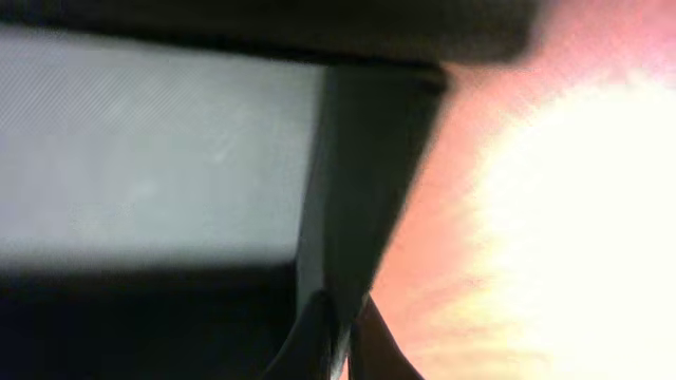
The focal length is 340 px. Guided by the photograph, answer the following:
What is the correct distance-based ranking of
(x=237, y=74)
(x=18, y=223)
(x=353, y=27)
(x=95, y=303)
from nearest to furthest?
(x=353, y=27) → (x=237, y=74) → (x=18, y=223) → (x=95, y=303)

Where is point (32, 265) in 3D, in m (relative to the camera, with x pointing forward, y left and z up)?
(0.158, 0.141, -0.036)

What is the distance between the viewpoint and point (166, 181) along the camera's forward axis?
0.483 ft

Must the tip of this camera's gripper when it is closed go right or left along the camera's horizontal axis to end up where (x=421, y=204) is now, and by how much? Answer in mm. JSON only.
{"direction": "right", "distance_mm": 32}

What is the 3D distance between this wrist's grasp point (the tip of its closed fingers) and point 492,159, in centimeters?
6.4

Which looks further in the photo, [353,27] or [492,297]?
[492,297]

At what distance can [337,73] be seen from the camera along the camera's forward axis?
4.58 inches

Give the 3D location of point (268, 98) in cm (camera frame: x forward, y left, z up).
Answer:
(12.9, 2.5, 3.4)

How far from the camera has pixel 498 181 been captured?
10.5 centimetres

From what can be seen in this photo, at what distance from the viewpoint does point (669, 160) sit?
8.1cm

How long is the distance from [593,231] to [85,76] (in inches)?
6.87

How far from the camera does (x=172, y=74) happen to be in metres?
0.123

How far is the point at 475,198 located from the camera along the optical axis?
0.112 metres

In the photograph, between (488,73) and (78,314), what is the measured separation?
0.206m

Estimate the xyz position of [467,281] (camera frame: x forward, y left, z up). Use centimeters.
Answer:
(13.4, -5.2, -3.7)

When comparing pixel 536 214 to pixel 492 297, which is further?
pixel 492 297

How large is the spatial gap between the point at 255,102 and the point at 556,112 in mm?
98

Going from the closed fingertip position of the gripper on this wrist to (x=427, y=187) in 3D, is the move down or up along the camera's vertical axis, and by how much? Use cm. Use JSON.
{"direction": "up", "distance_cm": 3.5}

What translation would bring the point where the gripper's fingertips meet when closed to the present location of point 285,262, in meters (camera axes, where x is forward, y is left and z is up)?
(0.079, 0.025, -0.003)

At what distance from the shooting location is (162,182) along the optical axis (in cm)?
14.7

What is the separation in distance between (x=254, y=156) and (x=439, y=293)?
0.098 meters

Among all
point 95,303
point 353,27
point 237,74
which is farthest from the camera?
point 95,303

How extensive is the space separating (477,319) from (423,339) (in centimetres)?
3.8

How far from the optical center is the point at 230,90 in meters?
0.127

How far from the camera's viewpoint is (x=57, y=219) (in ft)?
0.494

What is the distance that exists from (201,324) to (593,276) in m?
0.169

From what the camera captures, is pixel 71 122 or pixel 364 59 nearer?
pixel 364 59
